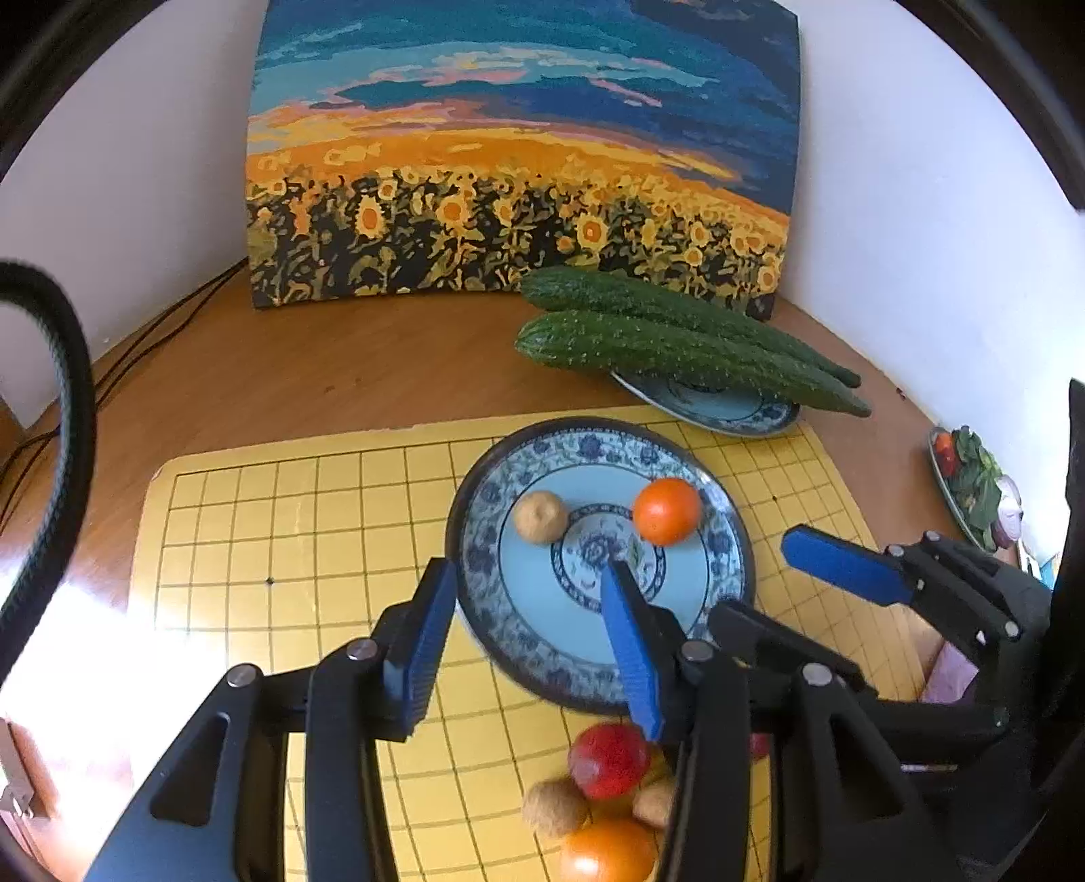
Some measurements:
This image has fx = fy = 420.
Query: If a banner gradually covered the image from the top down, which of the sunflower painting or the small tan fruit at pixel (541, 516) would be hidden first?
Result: The sunflower painting.
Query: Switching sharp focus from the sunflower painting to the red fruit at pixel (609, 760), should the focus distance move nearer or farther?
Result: Nearer.
